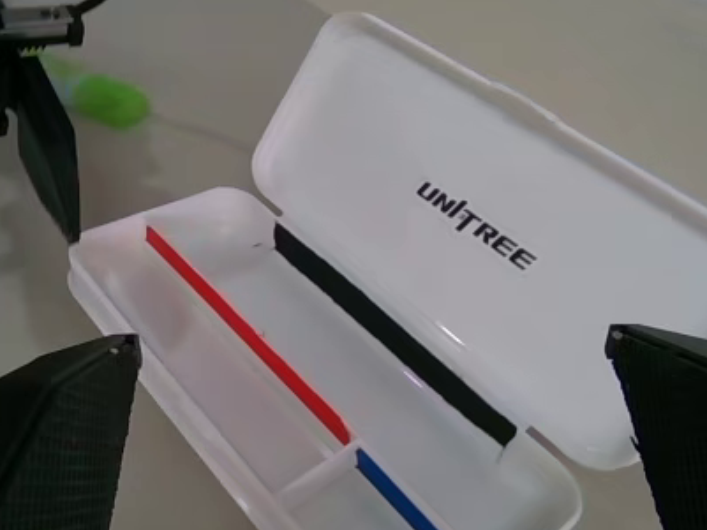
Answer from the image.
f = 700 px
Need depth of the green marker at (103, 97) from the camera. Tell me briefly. Around 36.1 cm.
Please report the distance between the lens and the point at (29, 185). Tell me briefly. It's roughly 31.4 cm from the lens.
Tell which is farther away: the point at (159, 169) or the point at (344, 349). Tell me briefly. The point at (159, 169) lies farther out.
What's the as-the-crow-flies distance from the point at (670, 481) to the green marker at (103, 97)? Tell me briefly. Straight line: 34.3 cm.
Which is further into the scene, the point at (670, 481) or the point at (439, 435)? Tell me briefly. It would be the point at (439, 435).
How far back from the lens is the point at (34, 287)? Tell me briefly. Maybe 27.1 cm.
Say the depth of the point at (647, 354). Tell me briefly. Depth: 9.3 cm.
